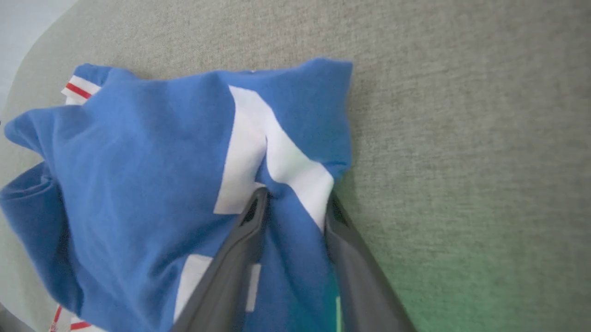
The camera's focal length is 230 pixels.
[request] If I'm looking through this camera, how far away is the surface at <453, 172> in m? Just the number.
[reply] 0.076
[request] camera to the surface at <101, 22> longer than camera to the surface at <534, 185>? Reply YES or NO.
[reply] YES
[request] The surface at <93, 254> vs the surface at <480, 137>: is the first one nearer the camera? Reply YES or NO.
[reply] NO
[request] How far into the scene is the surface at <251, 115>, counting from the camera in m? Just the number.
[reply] 0.096
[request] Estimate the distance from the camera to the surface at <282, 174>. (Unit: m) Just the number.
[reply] 0.092
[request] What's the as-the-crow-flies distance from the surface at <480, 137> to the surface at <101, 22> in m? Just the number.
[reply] 0.303
